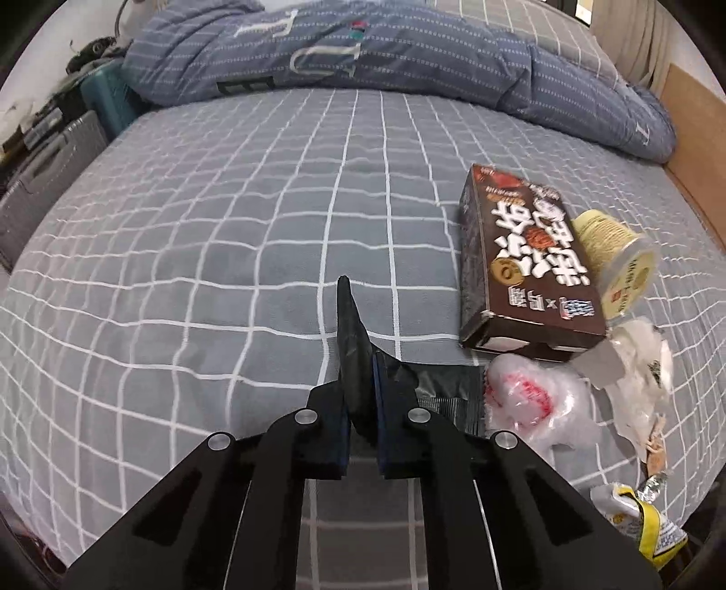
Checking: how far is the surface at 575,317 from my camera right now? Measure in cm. 12.7 cm
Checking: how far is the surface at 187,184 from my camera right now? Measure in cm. 27.2 cm
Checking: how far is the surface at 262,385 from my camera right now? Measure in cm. 14.4 cm
